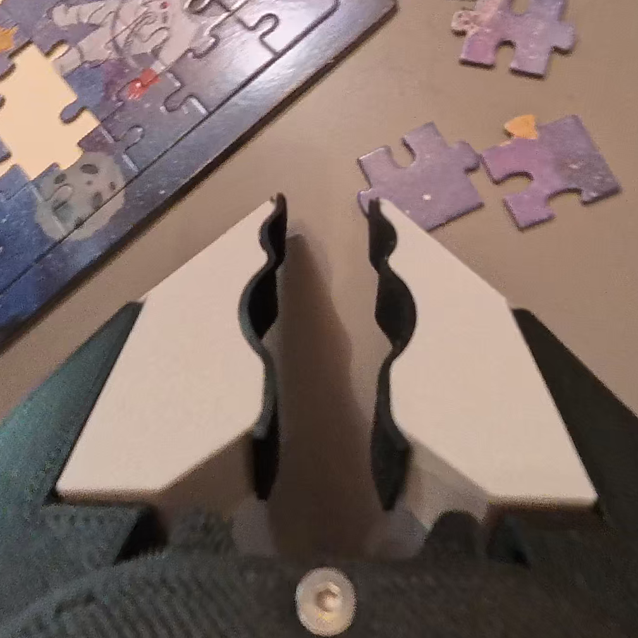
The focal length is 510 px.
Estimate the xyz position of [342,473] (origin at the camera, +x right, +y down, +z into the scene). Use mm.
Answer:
(7, 40, 146)

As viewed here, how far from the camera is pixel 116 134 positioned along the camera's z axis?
17.6cm

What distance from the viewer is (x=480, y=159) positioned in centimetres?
15.1

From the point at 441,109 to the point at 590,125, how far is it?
0.045m

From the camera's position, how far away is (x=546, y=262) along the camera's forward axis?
0.143m

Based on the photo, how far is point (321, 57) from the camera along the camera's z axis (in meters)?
0.166

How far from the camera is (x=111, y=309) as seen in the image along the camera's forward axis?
0.548ft

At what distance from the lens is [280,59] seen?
0.555 feet

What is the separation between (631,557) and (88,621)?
5.7 centimetres

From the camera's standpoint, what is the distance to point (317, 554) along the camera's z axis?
14.5cm

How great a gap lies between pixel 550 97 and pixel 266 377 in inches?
5.20

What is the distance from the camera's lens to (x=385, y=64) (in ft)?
0.533

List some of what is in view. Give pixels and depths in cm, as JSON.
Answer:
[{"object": "partly filled tray", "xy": [301, 49], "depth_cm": 16.8}]

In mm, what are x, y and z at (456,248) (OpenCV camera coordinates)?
(41, -22, 149)
